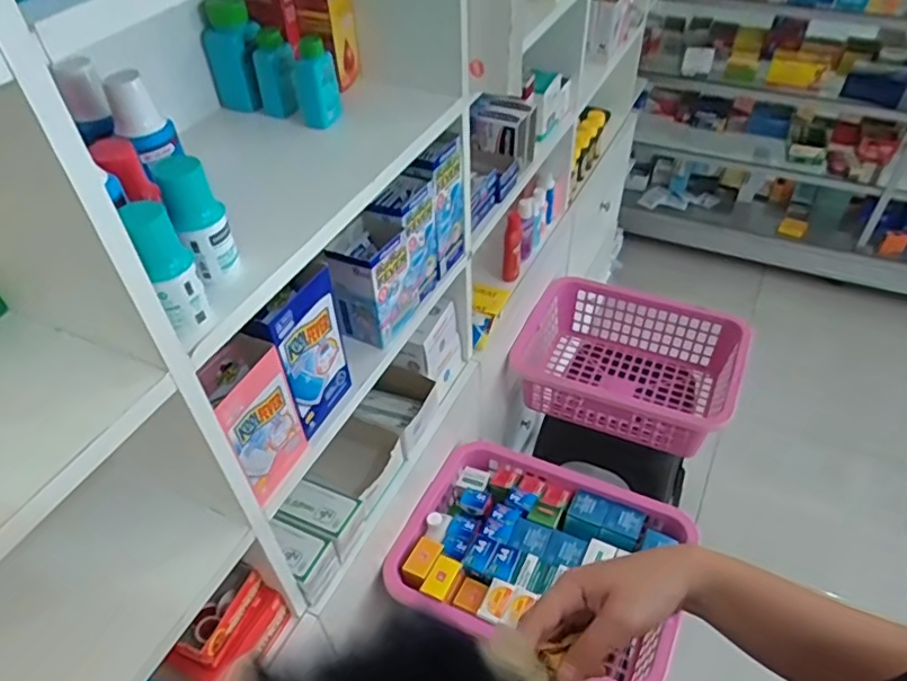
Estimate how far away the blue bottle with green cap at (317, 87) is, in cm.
67.6
